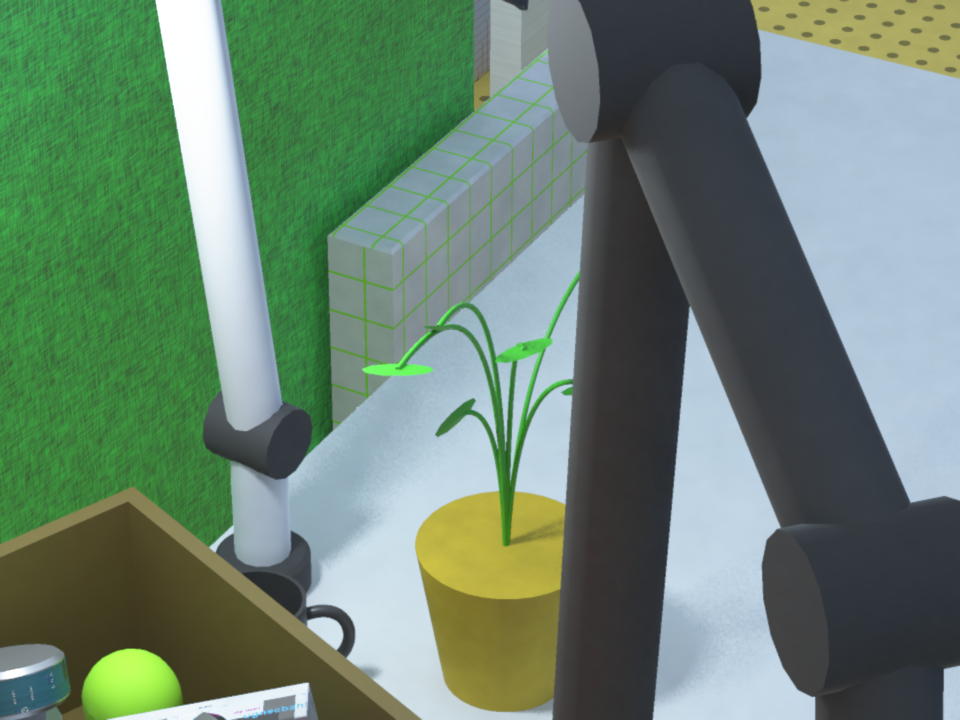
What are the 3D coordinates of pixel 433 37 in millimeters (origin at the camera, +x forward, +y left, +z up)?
(3444, 52, 359)

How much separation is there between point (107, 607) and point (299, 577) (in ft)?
0.62

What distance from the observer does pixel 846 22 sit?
485.3cm

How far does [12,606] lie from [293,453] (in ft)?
0.87

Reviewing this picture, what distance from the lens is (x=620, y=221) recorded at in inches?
67.65

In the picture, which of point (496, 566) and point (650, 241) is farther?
point (496, 566)

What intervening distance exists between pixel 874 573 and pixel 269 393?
36.29 inches

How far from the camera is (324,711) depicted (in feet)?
7.10

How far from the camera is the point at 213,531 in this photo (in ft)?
10.82

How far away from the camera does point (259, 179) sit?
318.1 cm

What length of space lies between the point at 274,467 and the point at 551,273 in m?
0.58

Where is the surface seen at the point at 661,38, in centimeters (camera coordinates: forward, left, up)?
(164.3, -9.7, 17.1)

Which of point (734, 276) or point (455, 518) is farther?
point (455, 518)

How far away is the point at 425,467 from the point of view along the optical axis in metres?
2.63

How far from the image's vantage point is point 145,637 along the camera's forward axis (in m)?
2.35

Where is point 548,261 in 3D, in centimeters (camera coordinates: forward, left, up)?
(291.7, -6.5, 9.3)

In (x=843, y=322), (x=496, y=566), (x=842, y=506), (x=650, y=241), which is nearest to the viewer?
(x=842, y=506)

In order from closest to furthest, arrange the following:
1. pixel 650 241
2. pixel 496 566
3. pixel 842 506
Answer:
pixel 842 506, pixel 650 241, pixel 496 566

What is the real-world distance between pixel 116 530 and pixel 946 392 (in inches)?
32.01

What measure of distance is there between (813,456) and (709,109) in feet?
0.67

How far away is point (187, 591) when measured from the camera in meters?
2.27

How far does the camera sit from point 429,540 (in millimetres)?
2335
